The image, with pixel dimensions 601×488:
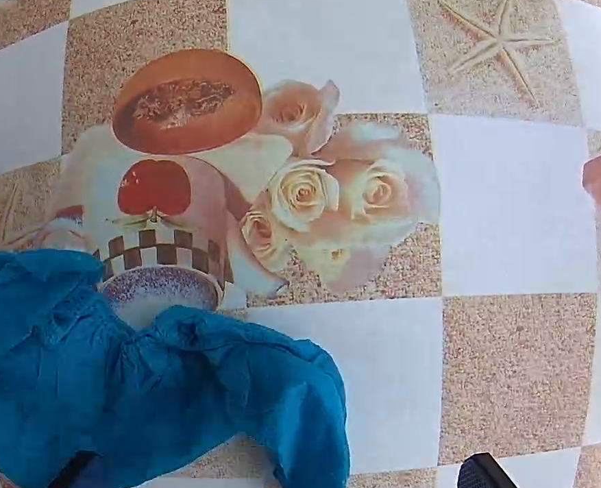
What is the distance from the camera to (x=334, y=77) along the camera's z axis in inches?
5.77

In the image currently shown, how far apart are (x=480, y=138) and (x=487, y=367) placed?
85mm

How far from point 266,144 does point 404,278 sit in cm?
6.7

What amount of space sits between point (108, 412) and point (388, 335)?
4.15 inches

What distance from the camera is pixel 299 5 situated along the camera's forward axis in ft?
0.484

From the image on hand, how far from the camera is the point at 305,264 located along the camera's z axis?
5.74 inches

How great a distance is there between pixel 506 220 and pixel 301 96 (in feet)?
0.282

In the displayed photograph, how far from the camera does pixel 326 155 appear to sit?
14.6 centimetres

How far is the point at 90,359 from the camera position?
134 mm

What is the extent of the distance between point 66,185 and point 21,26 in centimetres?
9.3

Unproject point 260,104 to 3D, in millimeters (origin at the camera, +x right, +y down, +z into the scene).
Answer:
(-14, -51, 147)

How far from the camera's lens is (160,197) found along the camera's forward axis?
0.147 meters

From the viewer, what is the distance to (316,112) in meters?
0.147

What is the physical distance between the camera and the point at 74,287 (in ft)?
0.443

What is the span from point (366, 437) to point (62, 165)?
0.160 m

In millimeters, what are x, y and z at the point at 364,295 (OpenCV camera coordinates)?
(22, 18, 145)

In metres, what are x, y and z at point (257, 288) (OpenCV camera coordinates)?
(-0.015, 0.015, 0.146)

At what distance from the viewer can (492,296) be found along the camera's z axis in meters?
0.143
